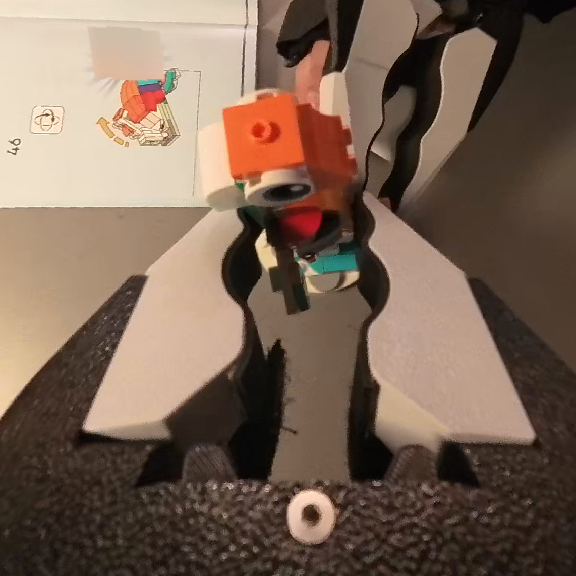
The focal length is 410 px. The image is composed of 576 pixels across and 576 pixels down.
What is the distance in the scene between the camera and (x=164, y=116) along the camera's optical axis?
0.22m

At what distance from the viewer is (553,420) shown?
66mm

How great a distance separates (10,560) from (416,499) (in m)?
0.05

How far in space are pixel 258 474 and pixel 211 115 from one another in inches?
7.08

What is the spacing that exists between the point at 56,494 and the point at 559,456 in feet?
0.23

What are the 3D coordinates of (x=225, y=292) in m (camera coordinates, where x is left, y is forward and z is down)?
(0.013, 0.090, 0.000)

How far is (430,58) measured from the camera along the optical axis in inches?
6.27

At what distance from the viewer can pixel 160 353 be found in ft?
0.26

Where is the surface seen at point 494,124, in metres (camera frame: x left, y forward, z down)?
(-0.125, 0.227, -0.100)

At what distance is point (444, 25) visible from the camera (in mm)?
167

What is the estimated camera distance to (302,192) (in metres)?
0.09

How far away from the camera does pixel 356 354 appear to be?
19.2 cm

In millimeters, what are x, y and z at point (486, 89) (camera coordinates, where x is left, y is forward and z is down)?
(-88, 165, -89)

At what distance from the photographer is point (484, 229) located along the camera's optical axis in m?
0.21

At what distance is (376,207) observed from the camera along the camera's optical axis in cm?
11.8
